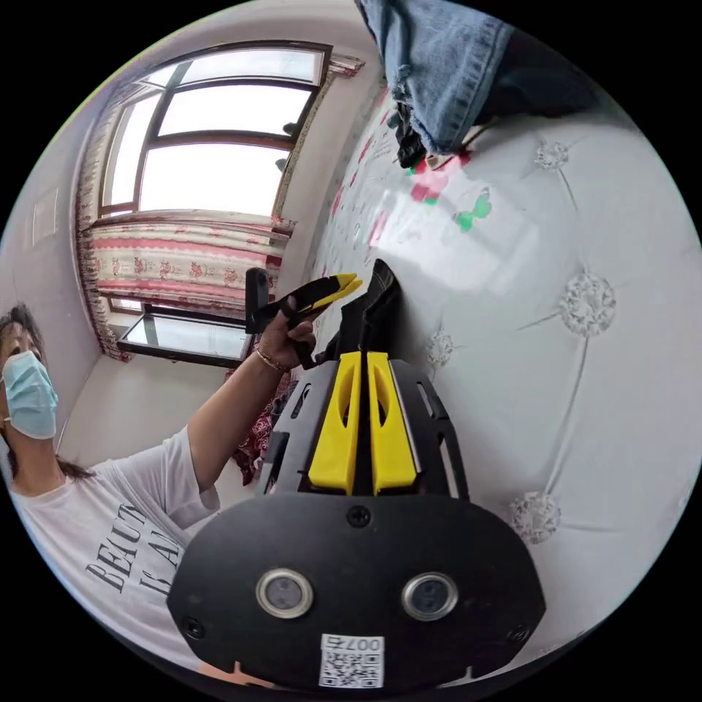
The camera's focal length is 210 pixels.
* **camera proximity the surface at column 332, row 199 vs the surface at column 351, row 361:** the surface at column 351, row 361
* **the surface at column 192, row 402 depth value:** 1.8 metres
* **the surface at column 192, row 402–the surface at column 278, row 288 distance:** 1.5 metres
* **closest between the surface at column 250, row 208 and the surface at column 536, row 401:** the surface at column 536, row 401
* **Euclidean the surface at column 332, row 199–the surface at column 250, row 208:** 0.8 metres
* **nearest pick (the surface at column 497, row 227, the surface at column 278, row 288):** the surface at column 497, row 227
